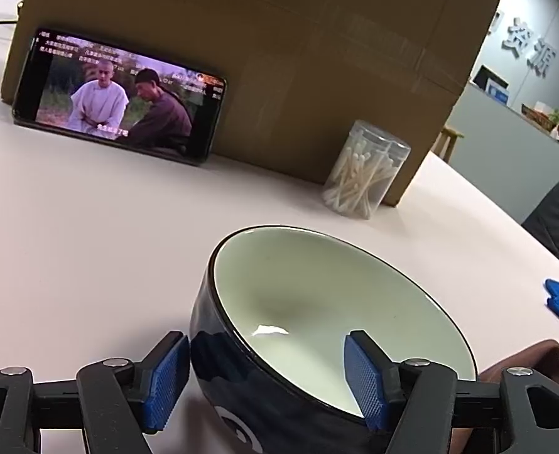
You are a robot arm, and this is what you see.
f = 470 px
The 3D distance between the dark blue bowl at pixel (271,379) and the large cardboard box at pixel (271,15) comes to 0.328 meters.
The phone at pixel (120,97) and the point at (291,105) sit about 0.154 meters from each other.
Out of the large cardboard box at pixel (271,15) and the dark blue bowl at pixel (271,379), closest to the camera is the dark blue bowl.
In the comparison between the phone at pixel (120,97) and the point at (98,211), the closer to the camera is the point at (98,211).
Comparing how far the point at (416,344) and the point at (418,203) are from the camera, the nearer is the point at (416,344).
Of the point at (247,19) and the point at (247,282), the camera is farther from the point at (247,19).
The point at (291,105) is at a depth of 0.415 meters.
